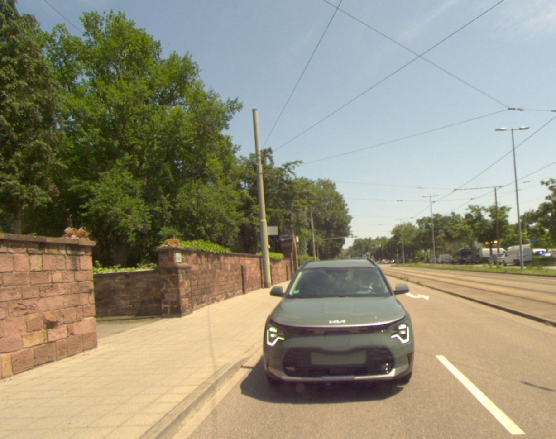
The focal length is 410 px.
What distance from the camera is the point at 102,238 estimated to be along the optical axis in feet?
148

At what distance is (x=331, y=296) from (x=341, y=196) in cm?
7098

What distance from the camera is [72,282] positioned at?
7.68 meters

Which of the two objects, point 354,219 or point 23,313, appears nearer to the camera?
point 23,313

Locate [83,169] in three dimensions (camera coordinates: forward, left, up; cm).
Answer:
(2765, 1122, 276)

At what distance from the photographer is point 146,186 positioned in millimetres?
32198

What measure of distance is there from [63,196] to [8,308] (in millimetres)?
32603

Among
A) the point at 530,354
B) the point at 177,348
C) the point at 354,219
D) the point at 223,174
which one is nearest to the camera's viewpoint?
the point at 530,354

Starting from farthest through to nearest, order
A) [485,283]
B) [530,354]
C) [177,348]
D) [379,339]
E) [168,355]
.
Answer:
[485,283] → [177,348] → [168,355] → [530,354] → [379,339]

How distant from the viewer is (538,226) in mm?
39888

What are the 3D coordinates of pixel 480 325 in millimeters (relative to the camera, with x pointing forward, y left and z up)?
(9024, -4886, -2534)

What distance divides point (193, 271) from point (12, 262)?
7.65 metres

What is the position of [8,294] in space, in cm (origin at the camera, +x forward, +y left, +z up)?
(634, 362, -109)

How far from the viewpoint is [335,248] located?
76836 millimetres

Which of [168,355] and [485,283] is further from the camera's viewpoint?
[485,283]

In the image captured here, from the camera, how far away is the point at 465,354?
256 inches

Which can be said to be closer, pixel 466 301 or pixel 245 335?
pixel 245 335

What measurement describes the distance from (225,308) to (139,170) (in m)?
23.8

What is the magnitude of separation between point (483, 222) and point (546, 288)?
47.8 m

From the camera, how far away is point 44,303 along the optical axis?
22.9 ft

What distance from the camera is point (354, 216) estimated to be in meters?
75.5

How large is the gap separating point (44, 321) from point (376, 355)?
17.5ft

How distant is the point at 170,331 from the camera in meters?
11.0
